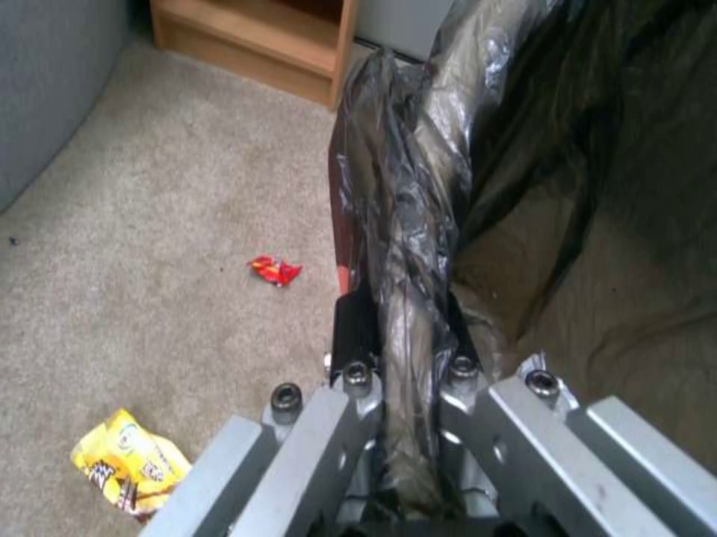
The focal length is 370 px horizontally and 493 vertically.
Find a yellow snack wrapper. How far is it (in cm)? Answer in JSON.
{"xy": [135, 465], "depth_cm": 37.0}
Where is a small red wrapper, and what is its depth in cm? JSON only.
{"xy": [280, 273], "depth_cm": 55.3}
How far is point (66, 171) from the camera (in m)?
0.543
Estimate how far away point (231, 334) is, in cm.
48.3
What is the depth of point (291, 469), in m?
0.075
